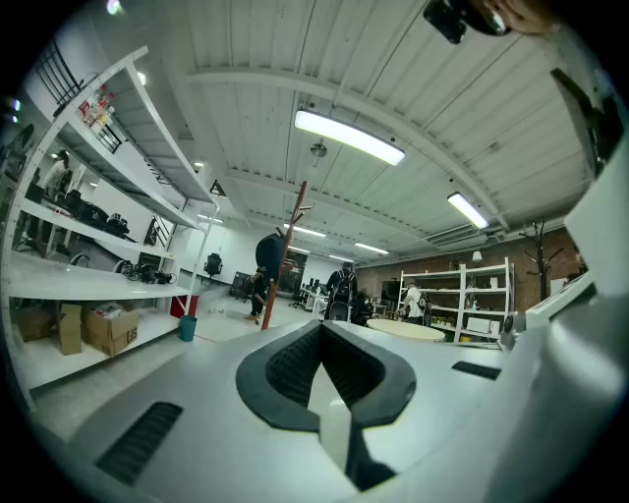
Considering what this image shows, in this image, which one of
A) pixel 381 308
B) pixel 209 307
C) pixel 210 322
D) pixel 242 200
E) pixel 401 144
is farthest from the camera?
pixel 381 308

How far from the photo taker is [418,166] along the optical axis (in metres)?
1.624

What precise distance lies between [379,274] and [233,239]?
5.386m

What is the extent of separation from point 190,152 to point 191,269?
3948 millimetres

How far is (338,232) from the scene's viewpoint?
4.540 metres

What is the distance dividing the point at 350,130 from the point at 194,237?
567.6cm

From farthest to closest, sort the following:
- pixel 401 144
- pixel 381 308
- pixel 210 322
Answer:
1. pixel 381 308
2. pixel 210 322
3. pixel 401 144

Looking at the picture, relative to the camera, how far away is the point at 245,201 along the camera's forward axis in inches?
149.91

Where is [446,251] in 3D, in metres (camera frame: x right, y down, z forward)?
(3.485, 0.037, 3.205)

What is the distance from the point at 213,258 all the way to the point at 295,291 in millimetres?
3153

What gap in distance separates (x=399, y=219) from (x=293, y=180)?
2.419 meters

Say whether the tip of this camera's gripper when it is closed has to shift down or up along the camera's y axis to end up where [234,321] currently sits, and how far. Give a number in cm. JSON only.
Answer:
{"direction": "down", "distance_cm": 134.1}

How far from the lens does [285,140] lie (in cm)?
176.9

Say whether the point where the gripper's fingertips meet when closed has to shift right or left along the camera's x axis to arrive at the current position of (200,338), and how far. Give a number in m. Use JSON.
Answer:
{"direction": "left", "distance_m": 1.539}

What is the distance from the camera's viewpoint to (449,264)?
108.42 inches

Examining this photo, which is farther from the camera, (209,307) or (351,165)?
(209,307)

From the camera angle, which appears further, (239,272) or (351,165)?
(239,272)

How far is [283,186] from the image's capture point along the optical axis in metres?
2.682

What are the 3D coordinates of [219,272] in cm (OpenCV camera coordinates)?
(-332.9, 76.5, 459.4)

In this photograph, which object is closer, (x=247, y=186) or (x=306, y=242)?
(x=247, y=186)

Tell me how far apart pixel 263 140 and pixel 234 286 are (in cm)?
458.7

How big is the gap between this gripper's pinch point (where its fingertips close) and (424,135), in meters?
1.918

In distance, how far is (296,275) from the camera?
18.496 feet

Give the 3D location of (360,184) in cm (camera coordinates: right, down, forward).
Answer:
(74.8, -112.4, 232.8)

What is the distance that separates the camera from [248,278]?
4.804 m

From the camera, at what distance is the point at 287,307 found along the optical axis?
5039mm

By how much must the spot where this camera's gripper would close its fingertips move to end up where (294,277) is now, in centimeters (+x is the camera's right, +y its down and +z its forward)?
(-83.8, 99.2, 553.3)
